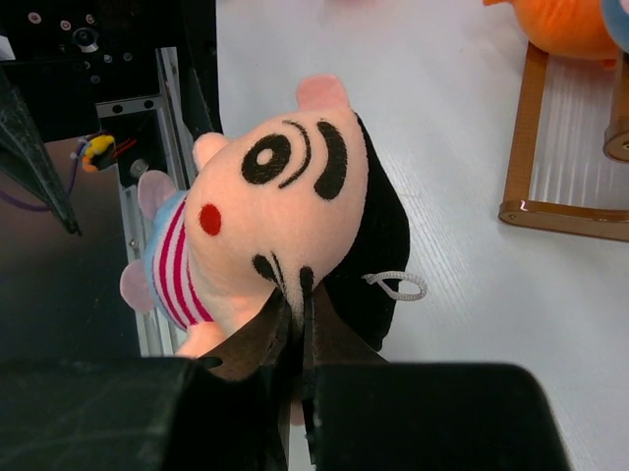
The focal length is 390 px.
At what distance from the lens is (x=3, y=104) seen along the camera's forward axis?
176mm

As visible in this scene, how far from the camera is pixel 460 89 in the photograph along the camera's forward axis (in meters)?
0.42

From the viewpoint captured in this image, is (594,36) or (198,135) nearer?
(198,135)

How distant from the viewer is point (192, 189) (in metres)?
0.15

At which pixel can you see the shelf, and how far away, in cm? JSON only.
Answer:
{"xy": [550, 211], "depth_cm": 31.8}

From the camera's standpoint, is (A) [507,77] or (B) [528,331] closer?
(B) [528,331]

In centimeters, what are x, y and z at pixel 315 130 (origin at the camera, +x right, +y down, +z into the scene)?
(0.0, -3.8, 13.8)

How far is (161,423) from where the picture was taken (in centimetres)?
3.1

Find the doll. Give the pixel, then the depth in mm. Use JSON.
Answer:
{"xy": [285, 206], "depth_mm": 127}

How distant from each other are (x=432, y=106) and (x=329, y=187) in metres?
0.35

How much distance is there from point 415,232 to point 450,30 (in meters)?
0.25

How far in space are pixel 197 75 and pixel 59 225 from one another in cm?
45.2

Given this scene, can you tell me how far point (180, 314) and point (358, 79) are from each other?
0.38 m

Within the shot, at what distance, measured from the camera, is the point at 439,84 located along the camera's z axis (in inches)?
17.00

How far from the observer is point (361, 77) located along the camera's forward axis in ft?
1.53

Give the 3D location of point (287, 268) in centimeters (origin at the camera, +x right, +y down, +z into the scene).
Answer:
(-0.9, 1.0, 12.6)

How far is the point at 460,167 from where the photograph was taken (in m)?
0.40

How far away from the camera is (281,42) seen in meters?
0.53

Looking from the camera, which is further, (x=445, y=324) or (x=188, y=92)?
(x=445, y=324)
